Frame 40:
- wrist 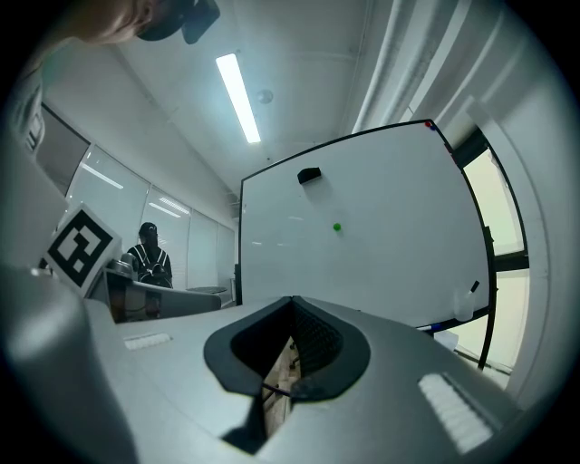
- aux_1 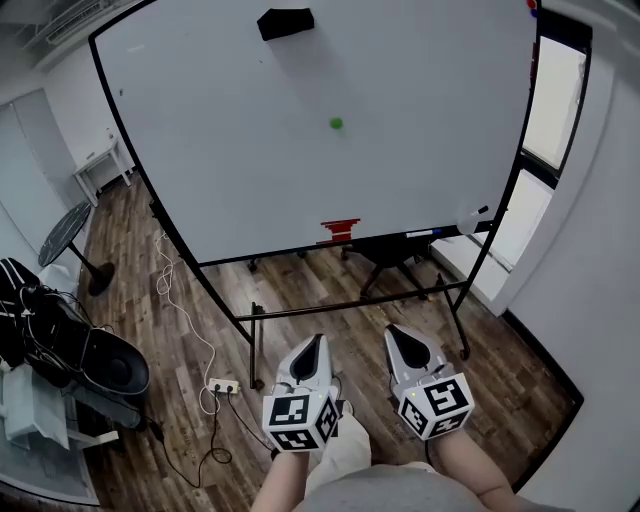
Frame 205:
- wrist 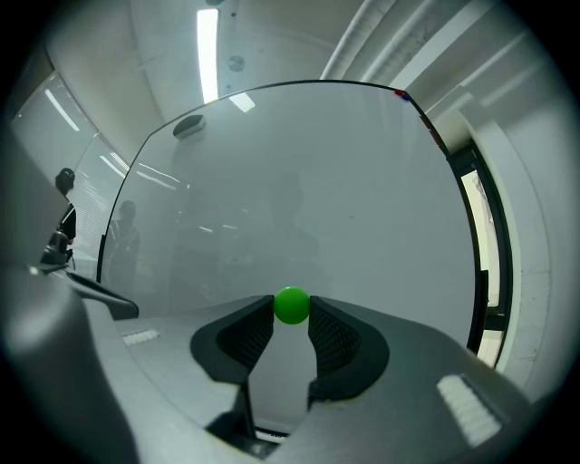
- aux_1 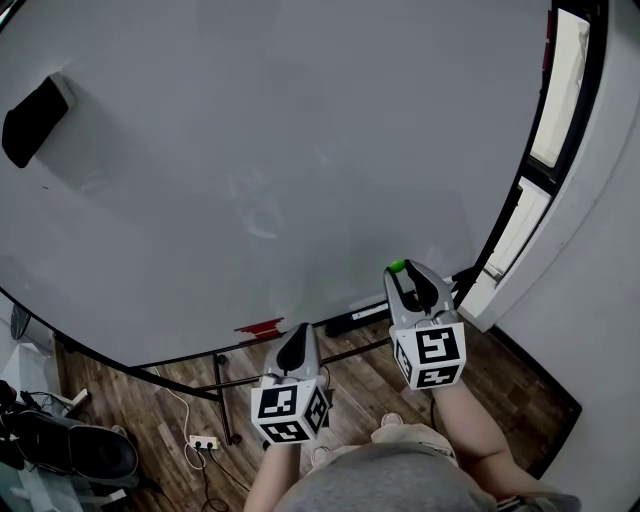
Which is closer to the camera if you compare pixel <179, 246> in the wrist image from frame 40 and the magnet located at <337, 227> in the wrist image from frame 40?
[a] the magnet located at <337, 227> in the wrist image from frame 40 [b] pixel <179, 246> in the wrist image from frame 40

a

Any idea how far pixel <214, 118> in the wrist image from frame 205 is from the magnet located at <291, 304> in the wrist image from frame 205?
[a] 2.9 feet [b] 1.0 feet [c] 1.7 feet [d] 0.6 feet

c

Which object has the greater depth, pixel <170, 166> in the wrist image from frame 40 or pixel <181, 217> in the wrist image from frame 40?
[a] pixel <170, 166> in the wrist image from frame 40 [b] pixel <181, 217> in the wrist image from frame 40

b

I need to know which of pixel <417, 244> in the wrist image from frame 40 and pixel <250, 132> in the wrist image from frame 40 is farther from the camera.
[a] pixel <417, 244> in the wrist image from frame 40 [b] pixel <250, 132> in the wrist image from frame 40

b

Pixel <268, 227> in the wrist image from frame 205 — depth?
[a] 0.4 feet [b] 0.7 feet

b

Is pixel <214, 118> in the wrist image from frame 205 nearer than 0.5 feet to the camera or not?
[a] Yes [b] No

b

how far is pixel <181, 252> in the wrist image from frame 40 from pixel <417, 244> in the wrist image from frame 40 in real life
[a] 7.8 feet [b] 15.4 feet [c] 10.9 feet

c

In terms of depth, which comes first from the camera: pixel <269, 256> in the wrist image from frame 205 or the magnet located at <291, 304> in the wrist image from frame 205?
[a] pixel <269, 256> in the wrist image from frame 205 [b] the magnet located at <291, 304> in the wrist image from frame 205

b

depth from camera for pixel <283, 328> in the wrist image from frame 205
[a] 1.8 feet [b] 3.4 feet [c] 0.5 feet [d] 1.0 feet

c

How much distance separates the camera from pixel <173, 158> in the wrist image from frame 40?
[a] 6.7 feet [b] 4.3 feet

a

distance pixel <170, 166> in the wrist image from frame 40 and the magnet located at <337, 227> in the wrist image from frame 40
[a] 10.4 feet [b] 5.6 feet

a

